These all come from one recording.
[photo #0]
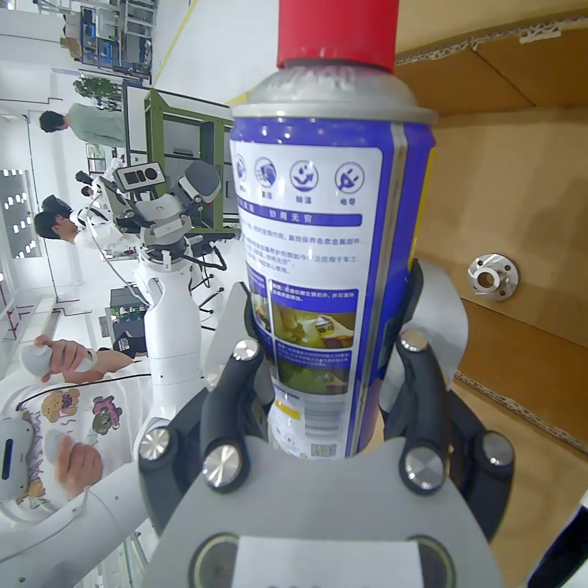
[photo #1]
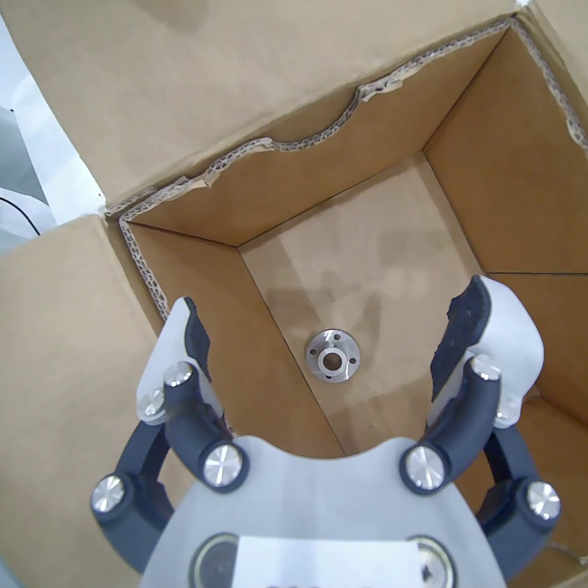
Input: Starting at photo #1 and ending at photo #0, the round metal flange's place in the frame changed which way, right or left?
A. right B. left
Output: A
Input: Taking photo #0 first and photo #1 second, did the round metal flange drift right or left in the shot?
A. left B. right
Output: A
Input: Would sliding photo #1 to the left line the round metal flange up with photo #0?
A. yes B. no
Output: B
